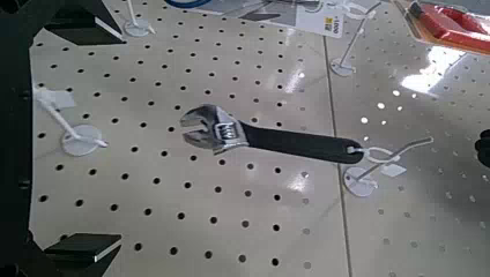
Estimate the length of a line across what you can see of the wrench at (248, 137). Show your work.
True size ≈ 14.1 cm
Opposite edges: (180, 121), (349, 163)
Size in pixels = sqrt((349 - 180)^2 + (163 - 121)^2) = 174 px
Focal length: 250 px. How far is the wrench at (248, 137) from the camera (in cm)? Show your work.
Distance = focal length * true size / size in pixels = 250 * 14.1 / 174 = 20.3 cm
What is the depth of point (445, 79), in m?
0.38
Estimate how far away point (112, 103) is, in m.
0.27
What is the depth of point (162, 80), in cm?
29.3
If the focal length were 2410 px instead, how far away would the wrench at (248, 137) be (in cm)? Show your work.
Distance = focal length * true size / size in pixels = 2410 * 14.1 / 174 = 195.3 cm
